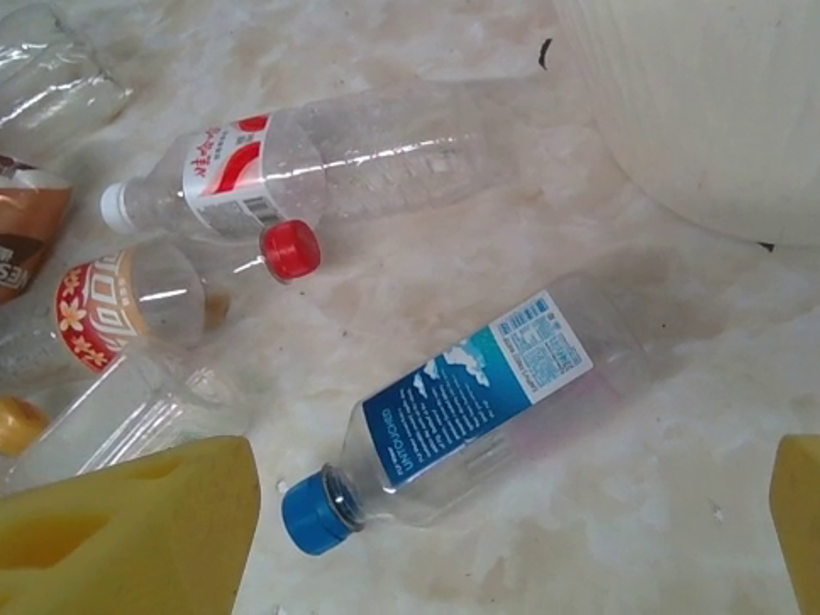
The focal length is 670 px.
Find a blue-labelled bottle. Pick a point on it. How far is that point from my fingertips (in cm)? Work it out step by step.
Where the fingertips would meet: at (514, 469), depth ≈ 9.3 cm
Blue-labelled bottle: at (541, 375), depth ≈ 25.6 cm
Ahead = object depth - fingertip depth = 25.6 - 9.3 = 16.3 cm
Right of the fingertips ≈ 1.1 cm
Down from the fingertips ≈ 2.5 cm
Straight-line distance = sqrt(ahead^2 + right^2 + down^2) = sqrt(16.3^2 + 1.1^2 + 2.5^2) = 16.5 cm
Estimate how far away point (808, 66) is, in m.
0.198
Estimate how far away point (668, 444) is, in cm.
28.5
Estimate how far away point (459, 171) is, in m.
0.376
